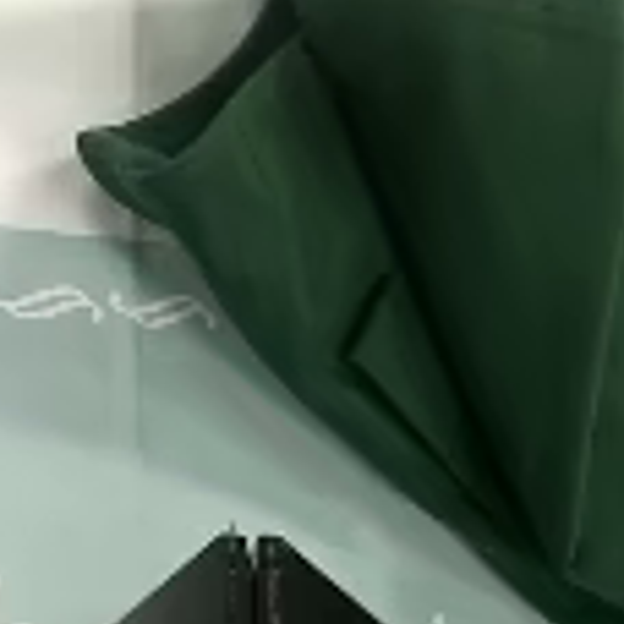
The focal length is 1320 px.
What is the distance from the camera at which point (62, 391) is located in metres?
0.337

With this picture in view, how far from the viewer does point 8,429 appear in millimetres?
327

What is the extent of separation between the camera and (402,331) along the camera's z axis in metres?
0.396

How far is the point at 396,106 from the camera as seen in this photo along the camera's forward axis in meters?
0.377

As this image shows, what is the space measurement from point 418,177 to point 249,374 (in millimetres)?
75

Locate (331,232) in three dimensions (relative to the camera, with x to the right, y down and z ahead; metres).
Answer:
(0.006, -0.023, 0.384)

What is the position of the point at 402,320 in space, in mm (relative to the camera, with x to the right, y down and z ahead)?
(27, 3, 397)

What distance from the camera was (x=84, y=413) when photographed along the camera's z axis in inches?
13.39

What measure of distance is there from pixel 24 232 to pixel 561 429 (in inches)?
6.55

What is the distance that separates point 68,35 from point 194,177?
0.051 metres

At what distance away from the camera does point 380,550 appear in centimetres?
38.9

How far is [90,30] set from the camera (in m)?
0.357

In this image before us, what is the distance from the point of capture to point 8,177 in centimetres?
33.7

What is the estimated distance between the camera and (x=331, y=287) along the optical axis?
1.252 feet

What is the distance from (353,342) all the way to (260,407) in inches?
1.38

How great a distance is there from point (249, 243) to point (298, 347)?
0.112 feet

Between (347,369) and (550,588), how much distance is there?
0.102 m

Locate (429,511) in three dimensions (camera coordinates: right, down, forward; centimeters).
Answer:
(3.6, 6.1, 40.2)
